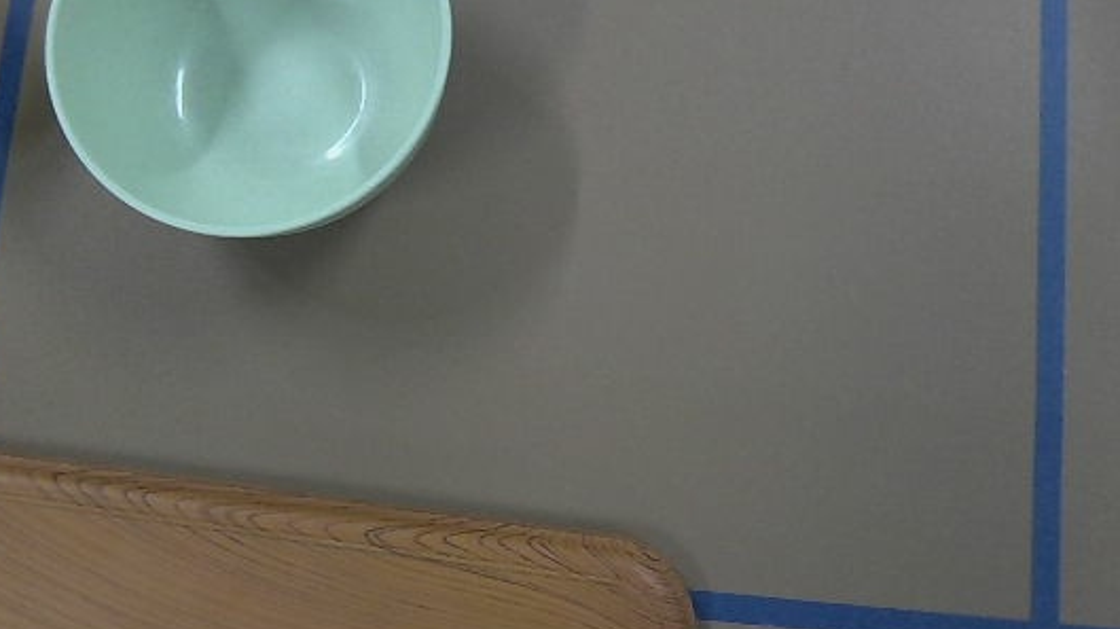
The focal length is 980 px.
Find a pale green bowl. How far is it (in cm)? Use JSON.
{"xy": [248, 30], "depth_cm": 37.5}
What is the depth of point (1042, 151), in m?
0.369
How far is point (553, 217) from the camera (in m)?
0.371
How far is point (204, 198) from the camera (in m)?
0.347
